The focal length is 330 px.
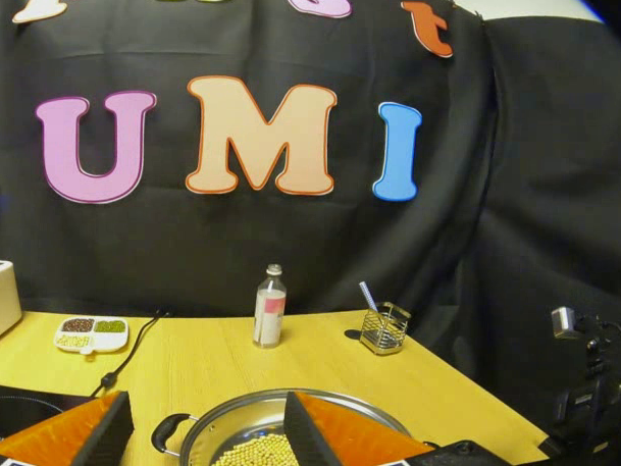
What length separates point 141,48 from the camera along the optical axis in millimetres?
564

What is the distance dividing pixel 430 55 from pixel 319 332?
913mm

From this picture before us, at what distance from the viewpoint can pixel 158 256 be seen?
673mm

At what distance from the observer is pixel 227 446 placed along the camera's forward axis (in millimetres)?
282

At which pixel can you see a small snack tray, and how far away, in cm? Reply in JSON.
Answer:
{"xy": [92, 334], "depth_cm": 47.6}

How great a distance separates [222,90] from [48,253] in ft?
1.981

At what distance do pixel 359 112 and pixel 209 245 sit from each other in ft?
1.654

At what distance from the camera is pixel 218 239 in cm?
70.3

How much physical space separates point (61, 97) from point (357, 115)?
2.289ft

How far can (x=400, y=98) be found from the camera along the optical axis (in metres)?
0.762

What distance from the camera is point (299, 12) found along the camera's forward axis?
66.1 centimetres

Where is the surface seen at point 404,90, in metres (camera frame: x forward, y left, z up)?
(0.763, -0.275, 0.417)

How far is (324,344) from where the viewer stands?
64.6 cm

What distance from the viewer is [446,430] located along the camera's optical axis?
0.373m

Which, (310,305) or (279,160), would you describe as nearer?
(279,160)

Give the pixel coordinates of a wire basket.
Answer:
(383, 330)

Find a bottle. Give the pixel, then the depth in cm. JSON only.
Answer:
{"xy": [269, 307], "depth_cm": 59.8}

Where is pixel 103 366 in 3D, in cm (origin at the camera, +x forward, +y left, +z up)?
(41.9, 33.1, -25.8)

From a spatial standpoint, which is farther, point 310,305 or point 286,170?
point 310,305
